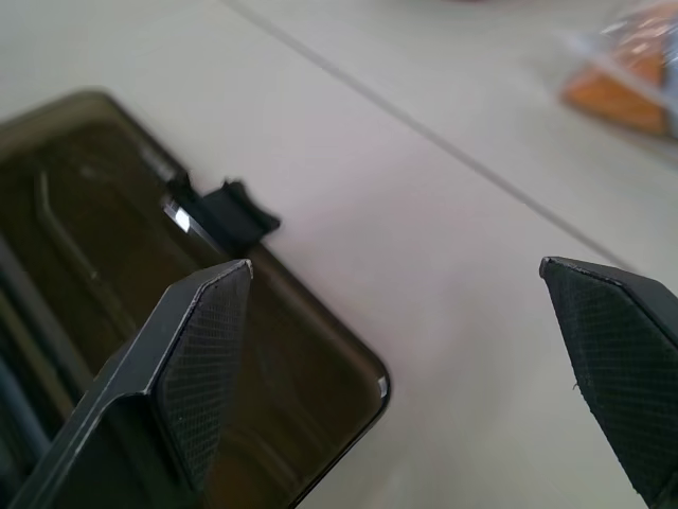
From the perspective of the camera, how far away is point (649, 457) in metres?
0.066

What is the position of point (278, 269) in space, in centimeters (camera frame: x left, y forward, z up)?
(2.2, 16.8, -0.6)

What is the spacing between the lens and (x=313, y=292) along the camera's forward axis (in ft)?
0.526

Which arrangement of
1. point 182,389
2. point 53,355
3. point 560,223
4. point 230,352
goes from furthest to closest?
point 560,223, point 53,355, point 230,352, point 182,389

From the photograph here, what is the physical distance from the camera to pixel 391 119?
237mm

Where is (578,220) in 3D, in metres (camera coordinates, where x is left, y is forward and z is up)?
(-0.118, 0.199, 0.016)

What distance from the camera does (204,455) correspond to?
0.071 metres

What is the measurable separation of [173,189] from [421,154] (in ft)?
0.410

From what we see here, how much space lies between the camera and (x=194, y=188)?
7.57 inches

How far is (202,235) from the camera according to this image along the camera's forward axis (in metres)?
0.177

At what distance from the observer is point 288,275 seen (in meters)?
0.166

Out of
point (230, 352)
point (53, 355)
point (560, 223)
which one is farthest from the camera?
point (560, 223)

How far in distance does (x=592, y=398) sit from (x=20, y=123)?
26.5 cm

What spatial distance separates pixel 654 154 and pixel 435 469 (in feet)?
0.736

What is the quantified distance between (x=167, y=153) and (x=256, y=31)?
13.2cm

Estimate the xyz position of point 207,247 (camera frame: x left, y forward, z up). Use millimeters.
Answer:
(53, 174, 3)

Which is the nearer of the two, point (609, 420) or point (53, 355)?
point (609, 420)

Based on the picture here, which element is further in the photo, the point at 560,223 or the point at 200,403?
the point at 560,223

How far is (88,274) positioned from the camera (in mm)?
166

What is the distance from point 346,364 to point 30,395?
0.104 meters

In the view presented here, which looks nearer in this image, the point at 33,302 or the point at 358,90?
the point at 33,302

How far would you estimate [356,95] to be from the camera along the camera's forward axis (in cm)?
24.7
